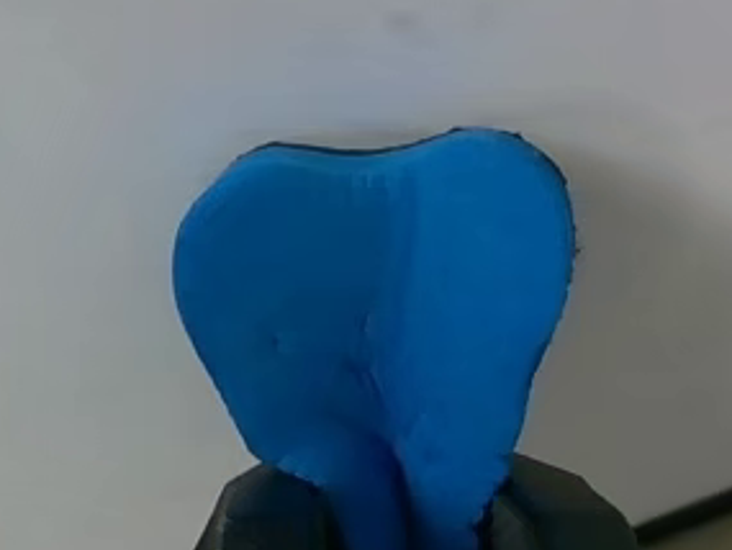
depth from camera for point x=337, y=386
8.9cm
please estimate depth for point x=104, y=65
9.0cm
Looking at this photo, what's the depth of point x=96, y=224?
9.6cm
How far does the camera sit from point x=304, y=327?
9.0cm
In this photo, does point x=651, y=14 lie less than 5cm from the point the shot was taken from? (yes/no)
no
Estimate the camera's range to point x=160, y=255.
9.7cm
